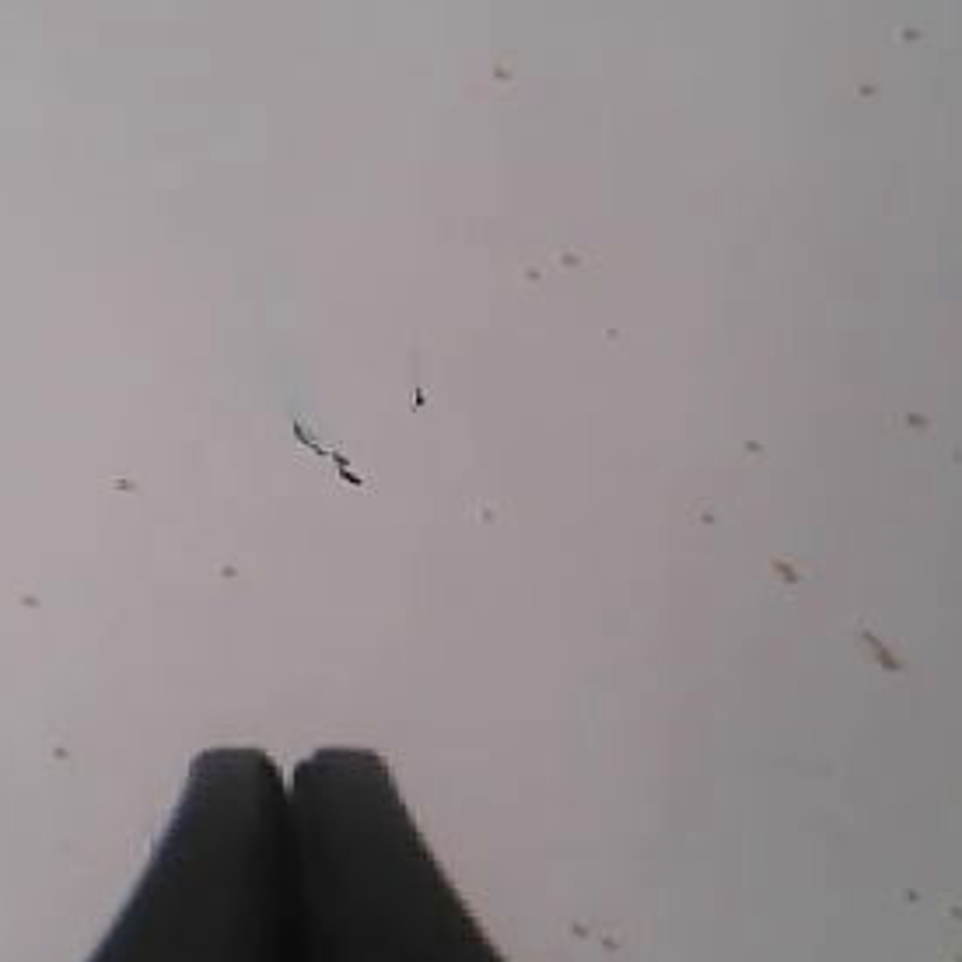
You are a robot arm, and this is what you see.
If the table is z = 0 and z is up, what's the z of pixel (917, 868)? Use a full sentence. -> Pixel (917, 868) is 0.0 in above the table.
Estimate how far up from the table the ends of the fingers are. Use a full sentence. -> To bring its tips level with the table, the hand must descend 5.8 in.
